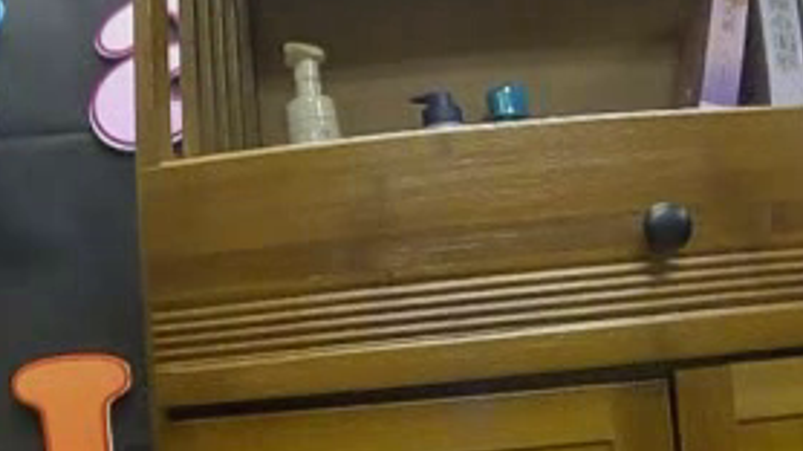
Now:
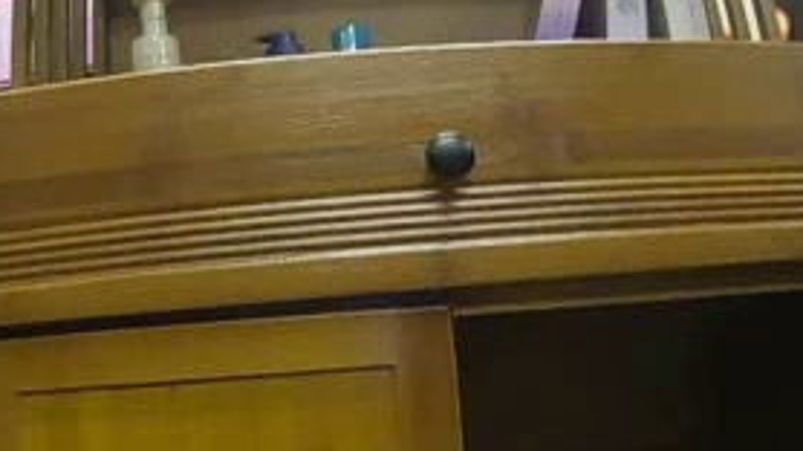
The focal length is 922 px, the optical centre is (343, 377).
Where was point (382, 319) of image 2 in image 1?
[599, 394]
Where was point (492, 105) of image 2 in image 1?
[699, 174]
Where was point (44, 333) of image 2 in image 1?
[253, 411]
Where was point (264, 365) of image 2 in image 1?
[482, 442]
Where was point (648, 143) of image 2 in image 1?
out of view
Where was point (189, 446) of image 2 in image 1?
out of view
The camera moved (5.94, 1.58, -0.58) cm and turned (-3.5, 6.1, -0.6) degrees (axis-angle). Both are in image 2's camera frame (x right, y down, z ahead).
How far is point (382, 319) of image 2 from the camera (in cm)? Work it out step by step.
In image 1: (599, 394)
Lens distortion: too large to triangulate
Depth by eye ≈ 46.2 cm
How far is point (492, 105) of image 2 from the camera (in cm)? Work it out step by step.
In image 1: (699, 174)
Lens distortion: too large to triangulate
Depth by eye ≈ 45.8 cm
